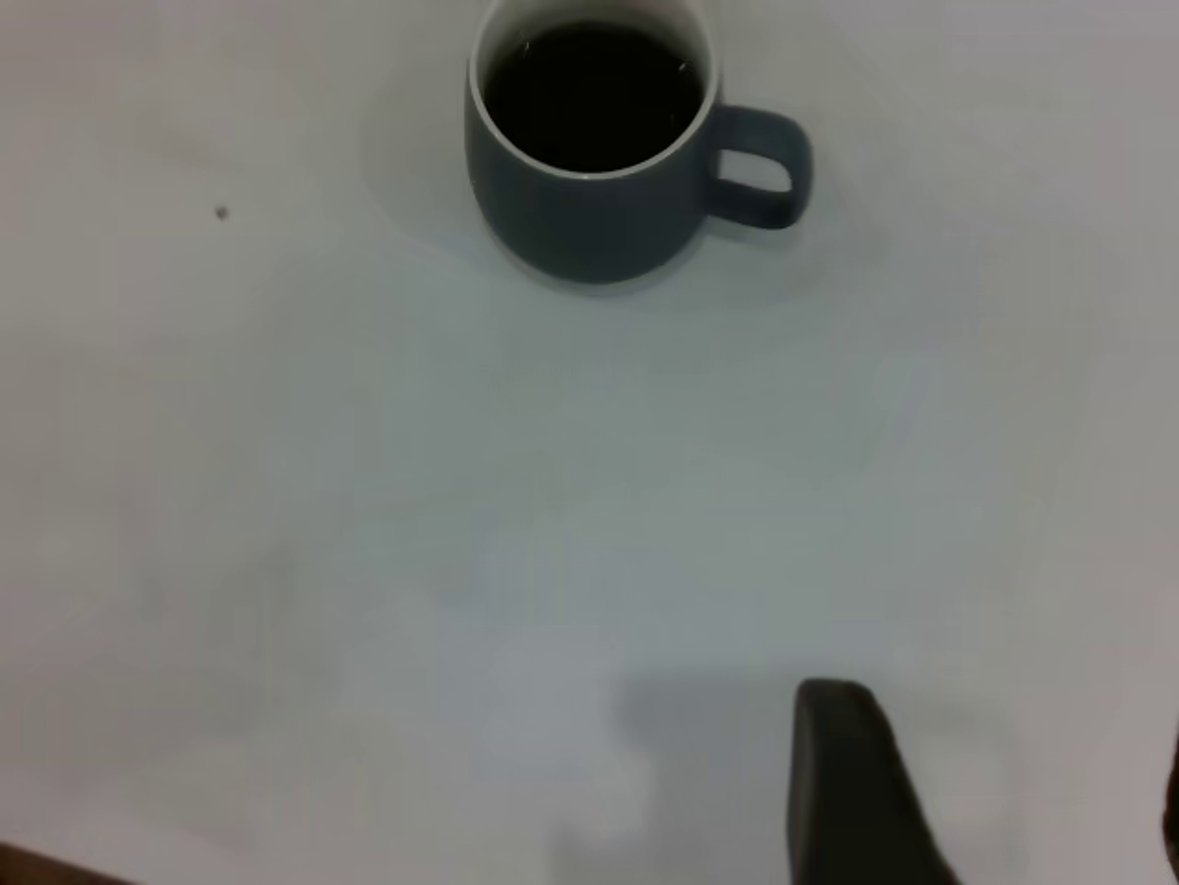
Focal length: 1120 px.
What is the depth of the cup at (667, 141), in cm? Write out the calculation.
True span ≈ 12.3 cm
Edges: (466, 141), (807, 141)
Apparent span = 807 - 466 = 341 px
Distance = focal length · true span / apparent span = 1120 · 12.3 / 341 = 40.4 cm
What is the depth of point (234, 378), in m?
0.439
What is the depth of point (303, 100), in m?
0.469
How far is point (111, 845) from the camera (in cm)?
39.8
